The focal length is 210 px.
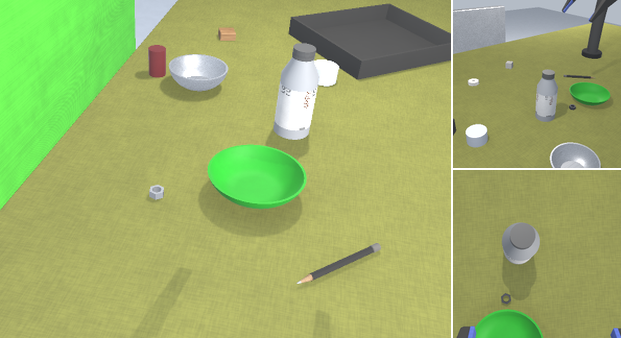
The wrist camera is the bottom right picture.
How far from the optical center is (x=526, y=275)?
1.207 feet

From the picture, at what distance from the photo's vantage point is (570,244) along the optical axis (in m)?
0.384

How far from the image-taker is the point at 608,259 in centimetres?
39.0

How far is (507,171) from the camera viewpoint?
0.385m

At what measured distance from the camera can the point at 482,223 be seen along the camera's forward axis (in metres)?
0.368

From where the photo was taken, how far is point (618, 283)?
0.388 metres

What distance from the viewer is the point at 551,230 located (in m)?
0.383

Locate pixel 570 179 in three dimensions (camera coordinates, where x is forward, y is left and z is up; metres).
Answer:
(0.399, -0.061, 0.137)

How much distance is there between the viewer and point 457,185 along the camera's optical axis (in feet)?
1.214

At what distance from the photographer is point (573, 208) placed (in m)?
0.393

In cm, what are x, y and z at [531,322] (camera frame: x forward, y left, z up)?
(33.6, 0.9, -10.9)
